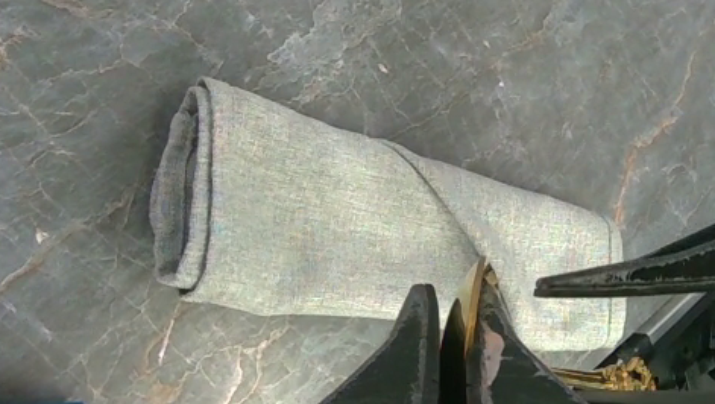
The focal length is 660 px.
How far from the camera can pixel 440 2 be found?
0.355 meters

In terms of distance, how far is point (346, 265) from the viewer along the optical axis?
29.5 centimetres

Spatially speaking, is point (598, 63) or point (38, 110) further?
point (598, 63)

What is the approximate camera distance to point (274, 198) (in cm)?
28.1

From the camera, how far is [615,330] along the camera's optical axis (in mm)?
368

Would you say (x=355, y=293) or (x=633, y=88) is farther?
(x=633, y=88)

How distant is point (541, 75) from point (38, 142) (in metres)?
0.268

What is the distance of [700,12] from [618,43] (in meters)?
0.111

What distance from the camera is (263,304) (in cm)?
27.1

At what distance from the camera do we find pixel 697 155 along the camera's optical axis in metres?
0.475

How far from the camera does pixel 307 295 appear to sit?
0.281m

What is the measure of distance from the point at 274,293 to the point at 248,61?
4.09 inches

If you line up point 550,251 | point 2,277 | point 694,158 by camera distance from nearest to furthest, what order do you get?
point 2,277, point 550,251, point 694,158

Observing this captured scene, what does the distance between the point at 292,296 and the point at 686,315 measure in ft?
1.064

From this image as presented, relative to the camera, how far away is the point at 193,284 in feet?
0.815

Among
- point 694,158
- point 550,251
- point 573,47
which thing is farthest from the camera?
point 694,158

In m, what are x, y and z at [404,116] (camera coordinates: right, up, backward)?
(0.025, 0.044, -0.342)

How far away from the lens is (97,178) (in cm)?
27.2

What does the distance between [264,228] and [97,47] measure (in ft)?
0.309

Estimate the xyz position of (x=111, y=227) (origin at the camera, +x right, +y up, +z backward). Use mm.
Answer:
(-94, -10, -274)

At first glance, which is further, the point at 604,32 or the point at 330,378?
the point at 604,32

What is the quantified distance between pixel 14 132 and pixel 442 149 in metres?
0.193

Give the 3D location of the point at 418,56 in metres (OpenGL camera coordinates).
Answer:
(0.033, 0.076, -0.347)
